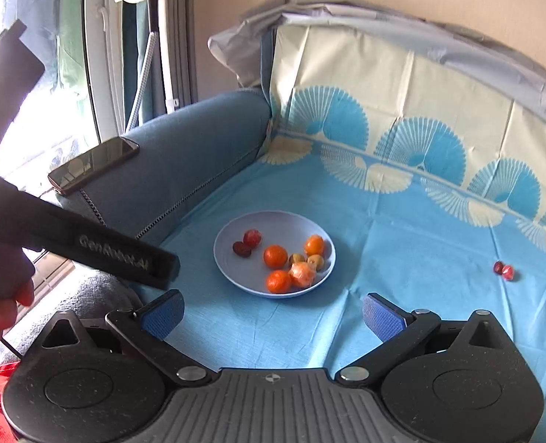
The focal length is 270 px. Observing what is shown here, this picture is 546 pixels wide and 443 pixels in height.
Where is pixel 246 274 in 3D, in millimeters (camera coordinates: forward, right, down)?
(416, -40, 80)

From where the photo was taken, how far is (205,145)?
0.550 m

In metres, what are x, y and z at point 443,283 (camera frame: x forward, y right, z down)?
(0.410, 0.299, 0.106)

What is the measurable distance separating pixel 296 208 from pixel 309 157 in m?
0.239

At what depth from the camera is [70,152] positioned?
1806 millimetres

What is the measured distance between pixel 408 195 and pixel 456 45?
1.428 ft

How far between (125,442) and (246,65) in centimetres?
92.1

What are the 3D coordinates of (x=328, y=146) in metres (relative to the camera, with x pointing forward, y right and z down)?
(0.754, 0.156, -0.214)

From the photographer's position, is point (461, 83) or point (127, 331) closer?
point (127, 331)

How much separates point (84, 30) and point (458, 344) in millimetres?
1312

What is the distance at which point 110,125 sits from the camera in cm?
102.7

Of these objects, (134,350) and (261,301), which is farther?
(261,301)

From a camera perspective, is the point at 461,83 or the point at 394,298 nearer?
the point at 394,298

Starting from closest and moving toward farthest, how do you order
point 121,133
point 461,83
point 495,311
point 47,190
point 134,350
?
point 134,350 → point 47,190 → point 495,311 → point 461,83 → point 121,133

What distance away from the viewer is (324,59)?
0.662m

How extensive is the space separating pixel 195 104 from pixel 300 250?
457 millimetres

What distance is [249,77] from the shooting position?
2.655 ft

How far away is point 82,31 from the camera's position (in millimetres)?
712

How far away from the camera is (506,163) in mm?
552

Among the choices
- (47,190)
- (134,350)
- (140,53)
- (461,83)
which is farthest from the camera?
(140,53)

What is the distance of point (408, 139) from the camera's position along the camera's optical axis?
66.3 cm

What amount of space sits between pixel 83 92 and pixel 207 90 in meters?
0.711

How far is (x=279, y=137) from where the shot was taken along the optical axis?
781 mm
